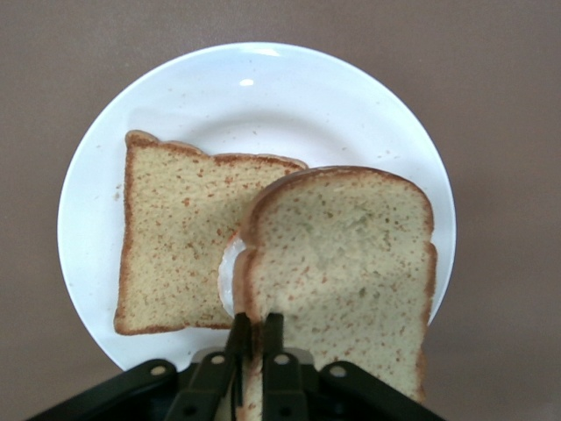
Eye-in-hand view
white plate (x, y)	<263, 88>
depth reading for the spot at pixel <145, 373> (cm)	11
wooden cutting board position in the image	Not in view
camera range to the spot at pixel <447, 264> (cm)	20
